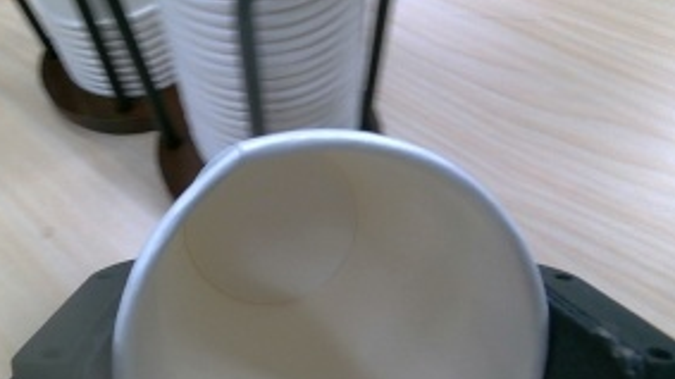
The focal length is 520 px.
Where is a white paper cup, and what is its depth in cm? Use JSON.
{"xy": [327, 337], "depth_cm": 12.7}
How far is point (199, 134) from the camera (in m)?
0.218
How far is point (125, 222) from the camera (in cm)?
24.1
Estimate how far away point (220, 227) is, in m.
0.130
